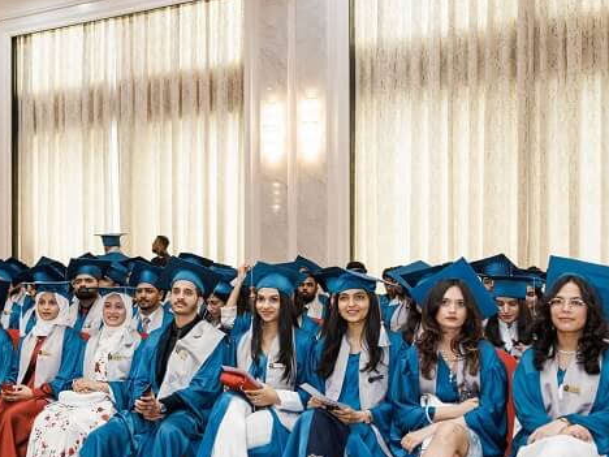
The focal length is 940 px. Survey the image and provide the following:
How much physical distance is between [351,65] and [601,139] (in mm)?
3284

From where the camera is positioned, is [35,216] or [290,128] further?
[35,216]

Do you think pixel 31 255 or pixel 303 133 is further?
pixel 31 255

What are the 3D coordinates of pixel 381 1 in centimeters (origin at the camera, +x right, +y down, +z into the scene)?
(97, -292, 1261)

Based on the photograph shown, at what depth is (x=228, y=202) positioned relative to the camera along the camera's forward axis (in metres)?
13.6

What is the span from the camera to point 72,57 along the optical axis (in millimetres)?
15005

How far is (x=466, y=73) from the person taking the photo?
39.5 ft

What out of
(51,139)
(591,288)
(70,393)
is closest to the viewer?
(591,288)

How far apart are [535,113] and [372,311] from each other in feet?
25.4

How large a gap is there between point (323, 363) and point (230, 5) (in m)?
9.98

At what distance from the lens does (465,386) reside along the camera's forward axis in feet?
13.7

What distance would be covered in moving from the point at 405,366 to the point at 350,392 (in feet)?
1.00

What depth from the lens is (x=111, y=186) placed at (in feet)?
47.9

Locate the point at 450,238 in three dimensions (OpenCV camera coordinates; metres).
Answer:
(1.80, 0.14, 12.05)

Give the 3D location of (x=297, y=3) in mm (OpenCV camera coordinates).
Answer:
(-121, -3024, 12936)

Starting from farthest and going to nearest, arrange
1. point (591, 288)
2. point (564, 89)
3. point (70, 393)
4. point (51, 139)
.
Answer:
point (51, 139) > point (564, 89) > point (70, 393) > point (591, 288)

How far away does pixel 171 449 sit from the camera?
434 cm

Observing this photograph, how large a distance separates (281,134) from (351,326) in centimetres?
863

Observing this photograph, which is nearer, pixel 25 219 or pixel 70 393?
pixel 70 393

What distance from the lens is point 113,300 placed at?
5143 millimetres

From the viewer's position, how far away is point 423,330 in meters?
4.29

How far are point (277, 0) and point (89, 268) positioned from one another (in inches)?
313

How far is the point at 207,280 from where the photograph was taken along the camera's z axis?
497 centimetres
